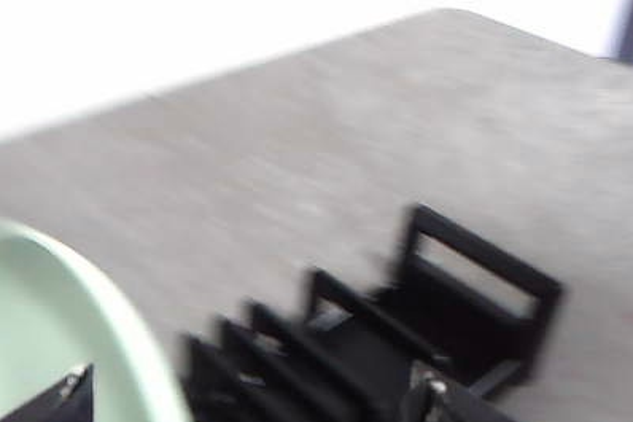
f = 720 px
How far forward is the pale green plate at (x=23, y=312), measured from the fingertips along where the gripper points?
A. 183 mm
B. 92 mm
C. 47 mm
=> A
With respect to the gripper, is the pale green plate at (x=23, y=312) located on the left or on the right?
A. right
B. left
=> B
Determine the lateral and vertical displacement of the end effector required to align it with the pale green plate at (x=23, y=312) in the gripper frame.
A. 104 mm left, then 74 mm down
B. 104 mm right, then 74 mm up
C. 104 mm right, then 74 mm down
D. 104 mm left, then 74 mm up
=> A
